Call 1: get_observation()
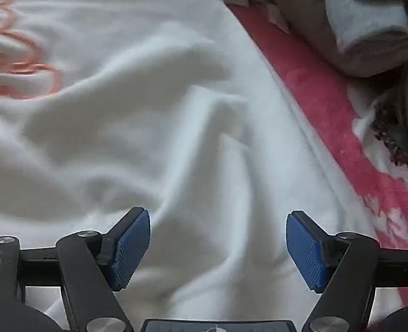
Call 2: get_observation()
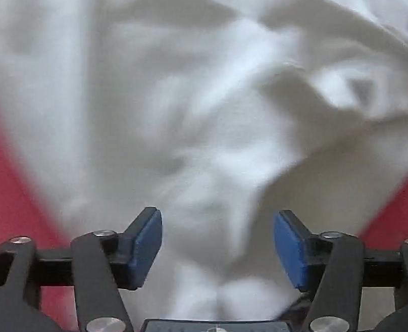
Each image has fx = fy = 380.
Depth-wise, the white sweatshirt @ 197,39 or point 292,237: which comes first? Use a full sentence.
Out of the white sweatshirt @ 197,39 and point 292,237, closest to the camera is point 292,237.

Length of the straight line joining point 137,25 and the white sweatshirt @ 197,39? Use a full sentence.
distance from point 137,25 to the white sweatshirt @ 197,39 is roughly 4.9cm

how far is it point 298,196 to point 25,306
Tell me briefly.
Straight-line distance, point 298,196 to point 25,306: 20.9cm.

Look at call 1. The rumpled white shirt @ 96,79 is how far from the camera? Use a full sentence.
The rumpled white shirt @ 96,79 is at a depth of 28.0cm.

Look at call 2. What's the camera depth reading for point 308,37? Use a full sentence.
Measured from the camera, point 308,37 is 31.0cm away.

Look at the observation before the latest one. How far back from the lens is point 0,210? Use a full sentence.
Seen from the camera, point 0,210 lies at a depth of 20.6cm.

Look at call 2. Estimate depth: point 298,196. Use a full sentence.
The distance between the camera and point 298,196 comes out to 25.0cm.

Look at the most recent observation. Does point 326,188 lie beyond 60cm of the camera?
no

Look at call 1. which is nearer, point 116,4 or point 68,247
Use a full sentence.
The nearer to the camera, of point 116,4 and point 68,247, is point 68,247.

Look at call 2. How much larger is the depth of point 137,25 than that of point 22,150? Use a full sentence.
Taking point 22,150 as the reference, point 137,25 is farther away by 6.6cm.

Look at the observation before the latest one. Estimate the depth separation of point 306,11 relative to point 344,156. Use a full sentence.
Depth-wise, point 306,11 exceeds point 344,156 by 10.8cm.

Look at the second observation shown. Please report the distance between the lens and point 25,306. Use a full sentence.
By my estimate, point 25,306 is 6.6cm from the camera.

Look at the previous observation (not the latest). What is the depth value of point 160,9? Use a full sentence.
The distance between the lens and point 160,9 is 37.8cm.

